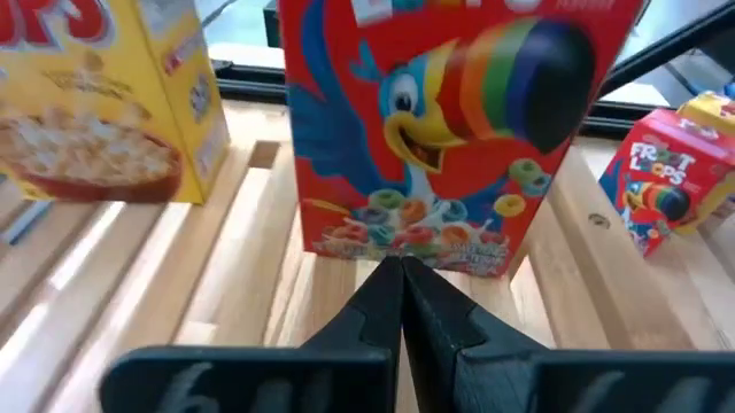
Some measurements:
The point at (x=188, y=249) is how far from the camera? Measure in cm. Approximately 13.6 cm.
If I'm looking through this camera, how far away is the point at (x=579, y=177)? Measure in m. Approximately 0.178 m.
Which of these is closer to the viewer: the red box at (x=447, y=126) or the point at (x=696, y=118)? The red box at (x=447, y=126).
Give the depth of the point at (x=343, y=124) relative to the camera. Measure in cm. Approximately 9.9 cm.
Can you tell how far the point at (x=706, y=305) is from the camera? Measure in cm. Approximately 32.4 cm.
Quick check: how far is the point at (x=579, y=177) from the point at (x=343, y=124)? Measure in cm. Approximately 13.4 cm.
